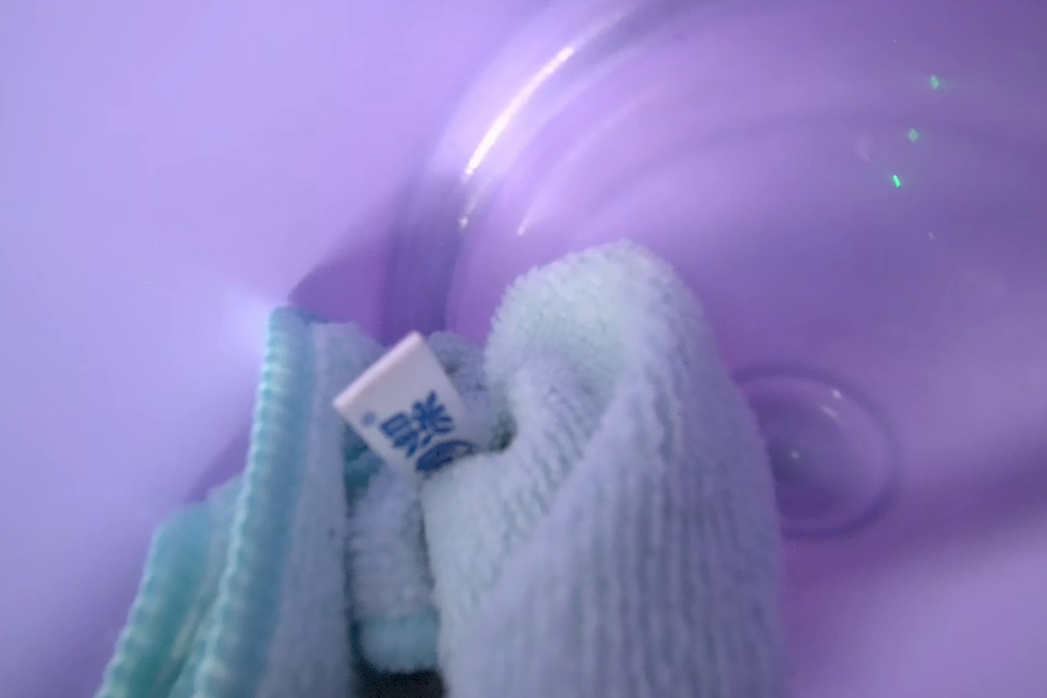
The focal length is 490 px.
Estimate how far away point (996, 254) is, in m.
0.081
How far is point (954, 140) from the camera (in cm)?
7.8
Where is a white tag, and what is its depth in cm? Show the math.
Location: (404, 406)
Opposite edges: (372, 365), (453, 461)
Span in pixels = √((453 − 372)² + (461 − 365)²) = 126 px
Actual span ≈ 2.0 cm
Depth = focal length × actual span ÷ span in pixels = 490 × 2.0 ÷ 126 = 7.8 cm
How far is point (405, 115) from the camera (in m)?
0.081
